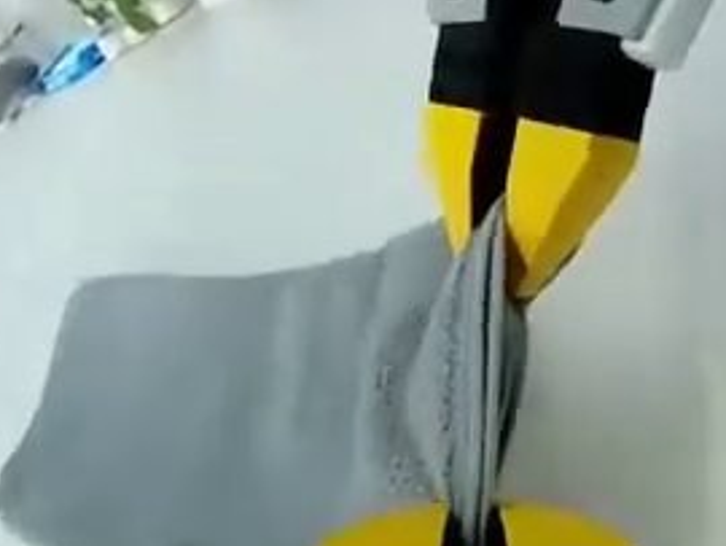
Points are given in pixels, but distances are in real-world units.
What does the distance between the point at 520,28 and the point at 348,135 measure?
0.804 feet

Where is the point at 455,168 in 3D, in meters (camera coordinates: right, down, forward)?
(0.024, -0.028, 0.148)

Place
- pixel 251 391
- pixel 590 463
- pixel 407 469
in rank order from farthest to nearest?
pixel 251 391, pixel 407 469, pixel 590 463

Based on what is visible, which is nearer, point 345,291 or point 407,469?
point 407,469

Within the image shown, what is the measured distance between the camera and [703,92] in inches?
10.59

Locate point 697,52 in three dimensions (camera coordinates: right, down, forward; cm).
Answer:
(20.2, -13.8, 28.9)

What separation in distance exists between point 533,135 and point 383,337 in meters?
0.145

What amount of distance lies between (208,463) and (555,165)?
215 mm

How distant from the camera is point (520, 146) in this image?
12.8 centimetres

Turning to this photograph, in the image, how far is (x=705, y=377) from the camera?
0.187m

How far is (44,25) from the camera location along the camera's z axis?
2.559 meters

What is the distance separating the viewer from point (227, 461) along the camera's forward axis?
0.836 ft

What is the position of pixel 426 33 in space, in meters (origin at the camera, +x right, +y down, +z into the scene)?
(0.044, -0.188, 0.421)

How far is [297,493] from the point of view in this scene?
0.230 metres

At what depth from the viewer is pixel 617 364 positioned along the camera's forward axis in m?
0.208

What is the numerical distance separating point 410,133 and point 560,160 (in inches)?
9.33

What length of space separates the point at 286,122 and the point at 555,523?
375mm

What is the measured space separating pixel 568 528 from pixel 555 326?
148mm

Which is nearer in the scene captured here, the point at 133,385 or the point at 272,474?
the point at 272,474

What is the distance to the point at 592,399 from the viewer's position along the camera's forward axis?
0.204m

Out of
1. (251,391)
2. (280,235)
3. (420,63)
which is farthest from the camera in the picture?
(420,63)

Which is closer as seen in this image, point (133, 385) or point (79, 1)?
point (133, 385)

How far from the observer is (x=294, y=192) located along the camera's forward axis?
1.186 feet
